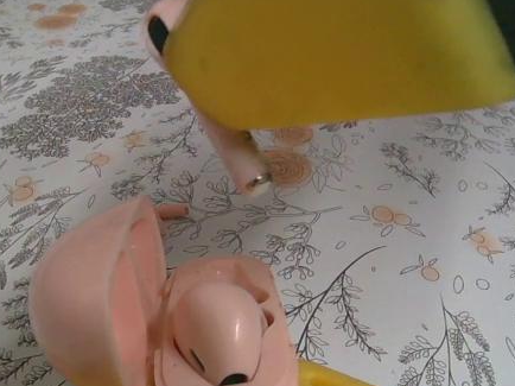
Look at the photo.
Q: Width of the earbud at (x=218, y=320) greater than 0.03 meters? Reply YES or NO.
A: NO
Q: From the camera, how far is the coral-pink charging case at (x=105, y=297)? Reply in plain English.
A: Roughly 0.056 meters.
